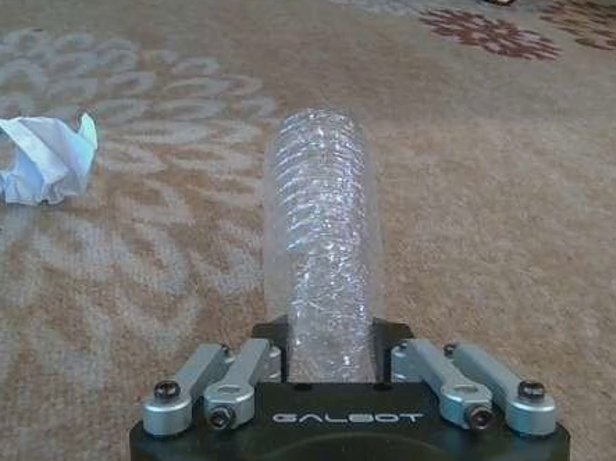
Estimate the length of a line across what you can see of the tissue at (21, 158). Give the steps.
Actual size ≈ 4.8 cm
Edges: (20, 203), (22, 117)
Size in the image = √((22 - 20)² + (203 - 117)²) = 86 px
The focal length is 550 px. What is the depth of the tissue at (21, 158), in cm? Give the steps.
Distance = focal length × actual size / size in the image = 550 × 4.8 / 86 = 30.7 cm
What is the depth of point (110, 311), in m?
0.260
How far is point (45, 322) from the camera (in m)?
0.249
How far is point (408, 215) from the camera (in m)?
0.368
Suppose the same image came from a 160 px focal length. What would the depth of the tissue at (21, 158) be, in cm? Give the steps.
Distance = focal length × actual size / size in the image = 160 × 4.8 / 86 = 8.9 cm
